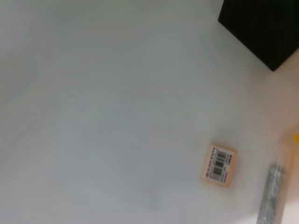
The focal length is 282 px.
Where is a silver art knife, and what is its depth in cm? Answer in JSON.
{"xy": [271, 195], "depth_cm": 22.7}
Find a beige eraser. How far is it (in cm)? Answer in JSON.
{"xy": [218, 165], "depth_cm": 23.0}
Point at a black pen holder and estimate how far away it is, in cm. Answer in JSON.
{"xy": [261, 27], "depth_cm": 22.3}
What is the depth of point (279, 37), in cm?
21.3
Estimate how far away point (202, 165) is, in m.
0.239
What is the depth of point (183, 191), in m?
0.235
